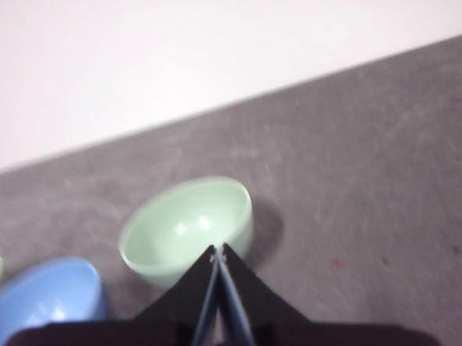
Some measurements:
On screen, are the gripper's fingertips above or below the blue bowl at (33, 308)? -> above
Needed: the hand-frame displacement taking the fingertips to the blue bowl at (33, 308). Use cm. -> left by 18.7 / down by 17.3 / forward by 17.3
